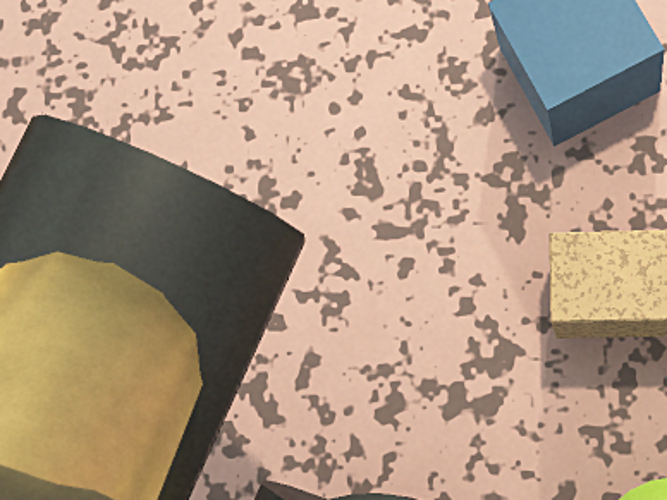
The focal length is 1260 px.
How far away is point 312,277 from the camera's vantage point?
624mm

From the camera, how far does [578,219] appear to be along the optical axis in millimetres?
600

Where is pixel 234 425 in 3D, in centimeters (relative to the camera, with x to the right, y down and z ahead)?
(-4.7, 8.4, 61.7)

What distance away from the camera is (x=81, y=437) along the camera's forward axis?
30.0cm

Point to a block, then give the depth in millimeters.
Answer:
(578, 45), 557 millimeters

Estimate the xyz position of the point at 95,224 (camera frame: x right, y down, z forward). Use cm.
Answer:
(-7.1, -0.8, 38.5)

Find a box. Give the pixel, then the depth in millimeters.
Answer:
(647, 282), 535 millimeters

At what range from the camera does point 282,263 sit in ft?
1.369

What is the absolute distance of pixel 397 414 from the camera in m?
0.601

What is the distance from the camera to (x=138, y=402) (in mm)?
335

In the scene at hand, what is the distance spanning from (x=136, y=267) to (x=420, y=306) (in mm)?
246

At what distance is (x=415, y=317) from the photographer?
608mm

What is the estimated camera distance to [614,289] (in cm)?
53.7
